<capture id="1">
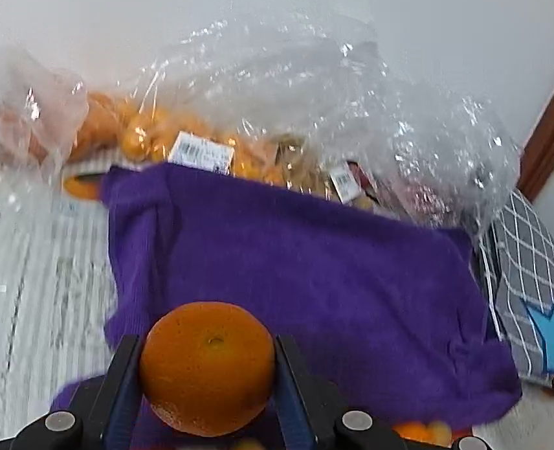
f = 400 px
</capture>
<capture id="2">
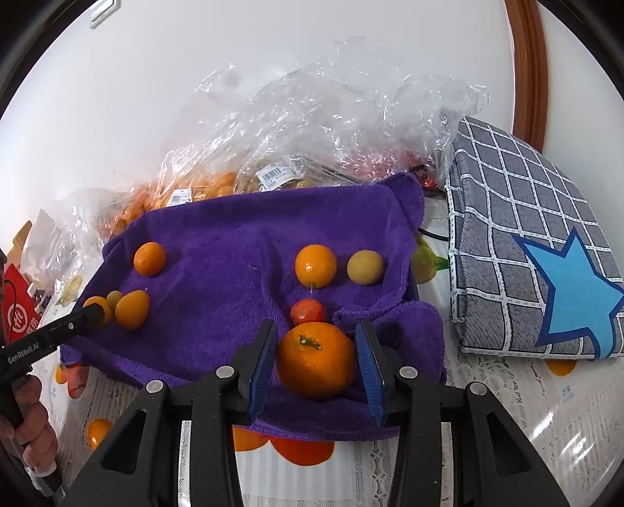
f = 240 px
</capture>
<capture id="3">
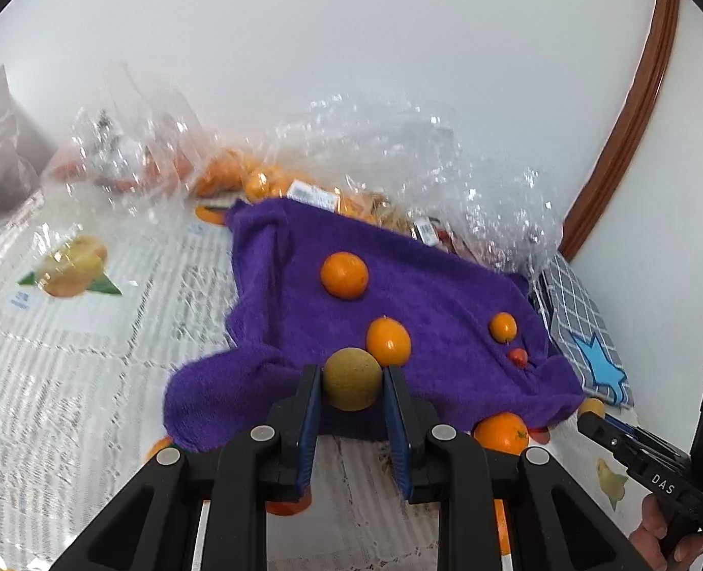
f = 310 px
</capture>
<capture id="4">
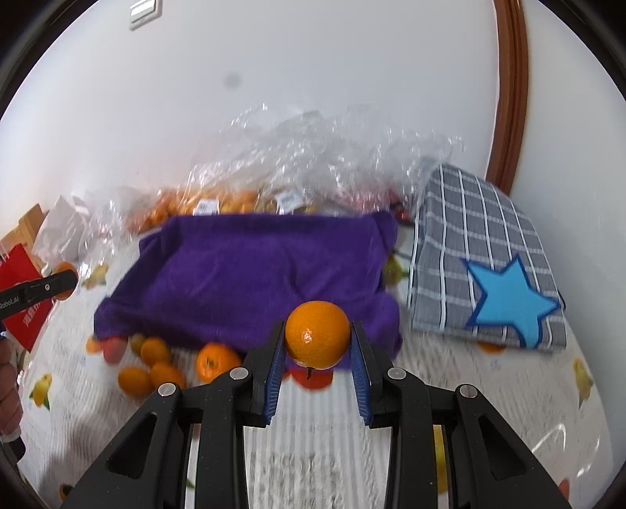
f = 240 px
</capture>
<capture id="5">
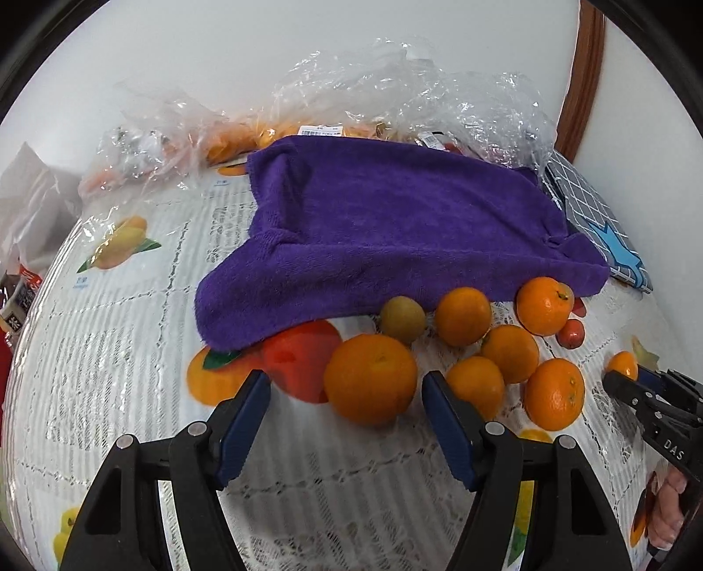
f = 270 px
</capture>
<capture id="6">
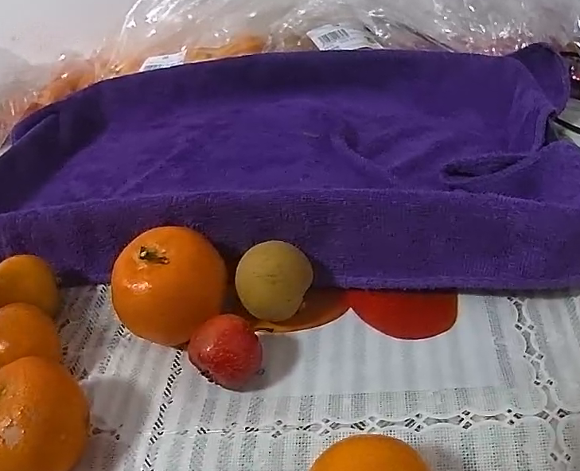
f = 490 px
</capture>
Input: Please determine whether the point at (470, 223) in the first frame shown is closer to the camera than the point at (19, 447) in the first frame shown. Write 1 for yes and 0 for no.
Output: 0
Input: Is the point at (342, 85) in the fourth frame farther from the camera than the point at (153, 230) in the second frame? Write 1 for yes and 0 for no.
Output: 1
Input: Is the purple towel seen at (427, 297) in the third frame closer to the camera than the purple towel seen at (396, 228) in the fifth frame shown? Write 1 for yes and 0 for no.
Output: 0
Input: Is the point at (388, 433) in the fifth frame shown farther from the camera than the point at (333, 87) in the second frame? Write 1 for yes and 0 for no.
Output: 0
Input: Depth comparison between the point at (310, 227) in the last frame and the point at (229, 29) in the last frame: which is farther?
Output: The point at (229, 29) in the last frame.
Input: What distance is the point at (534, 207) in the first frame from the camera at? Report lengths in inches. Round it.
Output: 27 inches.
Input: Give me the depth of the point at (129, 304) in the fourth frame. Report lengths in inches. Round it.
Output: 9 inches.
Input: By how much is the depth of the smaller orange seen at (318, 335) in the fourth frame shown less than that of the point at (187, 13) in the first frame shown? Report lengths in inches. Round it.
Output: 11 inches.
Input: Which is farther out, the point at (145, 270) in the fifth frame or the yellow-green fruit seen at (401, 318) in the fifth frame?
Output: The point at (145, 270) in the fifth frame.
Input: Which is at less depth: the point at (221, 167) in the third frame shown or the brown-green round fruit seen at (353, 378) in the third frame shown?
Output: The brown-green round fruit seen at (353, 378) in the third frame shown.
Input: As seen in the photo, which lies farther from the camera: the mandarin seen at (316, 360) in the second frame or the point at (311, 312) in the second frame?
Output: The point at (311, 312) in the second frame.
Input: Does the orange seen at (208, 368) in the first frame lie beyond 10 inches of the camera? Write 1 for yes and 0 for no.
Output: 0
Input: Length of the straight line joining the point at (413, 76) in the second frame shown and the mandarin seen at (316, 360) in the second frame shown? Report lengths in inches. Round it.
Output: 10 inches.
